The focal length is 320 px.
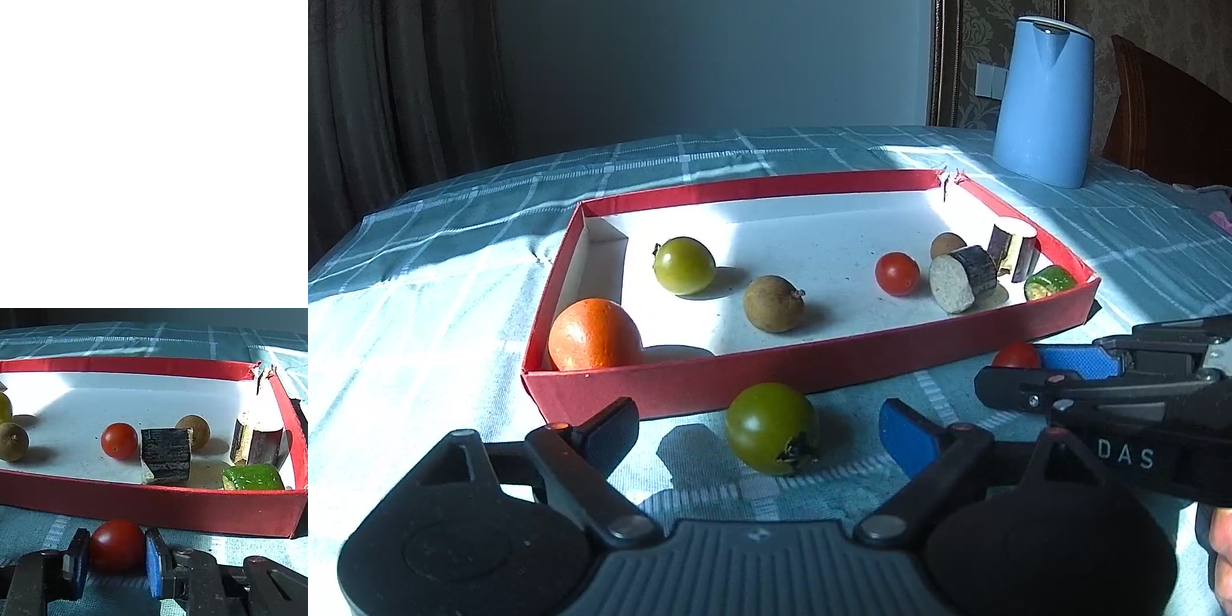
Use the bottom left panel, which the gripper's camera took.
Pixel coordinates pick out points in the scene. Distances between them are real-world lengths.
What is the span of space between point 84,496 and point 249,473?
0.090 meters

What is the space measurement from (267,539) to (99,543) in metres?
0.096

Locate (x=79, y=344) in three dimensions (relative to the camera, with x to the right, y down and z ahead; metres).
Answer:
(-0.118, -0.191, 0.500)

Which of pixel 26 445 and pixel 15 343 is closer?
pixel 26 445

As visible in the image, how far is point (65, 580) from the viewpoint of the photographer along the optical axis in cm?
9.2

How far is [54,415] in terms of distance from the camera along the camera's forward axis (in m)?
0.291

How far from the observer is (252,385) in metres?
0.315

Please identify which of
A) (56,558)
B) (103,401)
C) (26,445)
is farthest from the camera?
(103,401)

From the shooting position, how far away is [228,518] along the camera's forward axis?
170 mm

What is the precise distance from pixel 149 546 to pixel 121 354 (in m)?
0.374

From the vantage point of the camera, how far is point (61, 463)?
23.5 cm

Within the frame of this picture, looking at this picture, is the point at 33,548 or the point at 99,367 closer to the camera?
the point at 33,548

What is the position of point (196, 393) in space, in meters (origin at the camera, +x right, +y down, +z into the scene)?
(0.043, -0.068, 0.323)

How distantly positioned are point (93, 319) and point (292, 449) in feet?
4.031

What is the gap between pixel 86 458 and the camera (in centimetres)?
24.0

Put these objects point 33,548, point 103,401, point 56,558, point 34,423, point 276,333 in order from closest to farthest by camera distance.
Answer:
point 56,558
point 33,548
point 34,423
point 103,401
point 276,333

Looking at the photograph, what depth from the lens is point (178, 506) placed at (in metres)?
0.167

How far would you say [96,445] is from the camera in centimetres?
25.2

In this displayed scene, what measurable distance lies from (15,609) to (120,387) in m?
0.293

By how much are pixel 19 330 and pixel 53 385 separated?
1.318 ft

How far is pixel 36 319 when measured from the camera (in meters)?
1.292

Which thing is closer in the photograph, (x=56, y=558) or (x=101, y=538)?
(x=56, y=558)

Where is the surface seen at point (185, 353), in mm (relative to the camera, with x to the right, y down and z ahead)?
(47, -154, 450)
